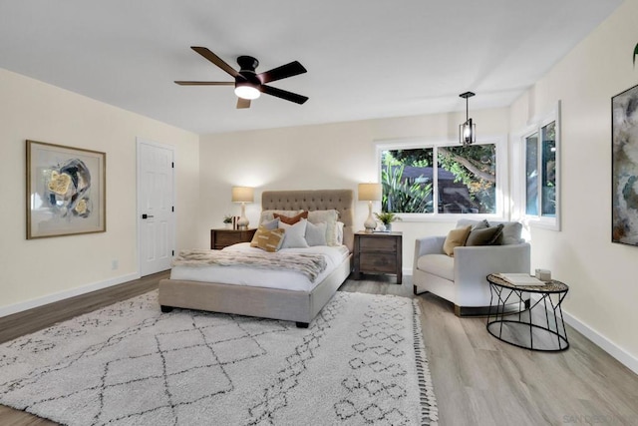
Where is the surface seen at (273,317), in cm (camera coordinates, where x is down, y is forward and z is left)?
(94, 268, 41)

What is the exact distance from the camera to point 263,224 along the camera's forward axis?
13.6 ft

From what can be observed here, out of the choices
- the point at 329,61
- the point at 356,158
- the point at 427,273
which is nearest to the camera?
the point at 329,61

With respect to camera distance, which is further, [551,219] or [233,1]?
[551,219]

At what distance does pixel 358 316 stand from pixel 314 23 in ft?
8.46

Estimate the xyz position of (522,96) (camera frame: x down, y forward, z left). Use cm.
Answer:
(-147, 375, -256)

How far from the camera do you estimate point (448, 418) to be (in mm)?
1538

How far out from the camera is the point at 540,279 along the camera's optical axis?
8.13ft

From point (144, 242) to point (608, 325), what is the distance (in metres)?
5.43

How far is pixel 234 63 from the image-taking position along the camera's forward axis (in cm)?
294

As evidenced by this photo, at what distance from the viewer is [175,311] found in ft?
10.1

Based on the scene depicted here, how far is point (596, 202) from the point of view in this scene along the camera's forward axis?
2371mm

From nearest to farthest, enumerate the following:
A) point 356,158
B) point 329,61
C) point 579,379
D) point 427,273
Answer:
point 579,379, point 329,61, point 427,273, point 356,158

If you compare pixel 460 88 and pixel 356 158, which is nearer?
pixel 460 88

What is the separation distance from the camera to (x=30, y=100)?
10.5 feet

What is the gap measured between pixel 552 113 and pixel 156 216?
5.44 metres

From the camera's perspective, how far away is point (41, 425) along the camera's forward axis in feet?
4.94

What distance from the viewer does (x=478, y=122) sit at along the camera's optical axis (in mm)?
4305

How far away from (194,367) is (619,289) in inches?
119

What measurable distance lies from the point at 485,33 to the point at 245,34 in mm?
1934

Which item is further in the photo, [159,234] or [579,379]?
[159,234]

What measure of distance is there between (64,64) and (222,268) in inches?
99.2

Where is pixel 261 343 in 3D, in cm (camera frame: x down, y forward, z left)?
(103, 236, 45)
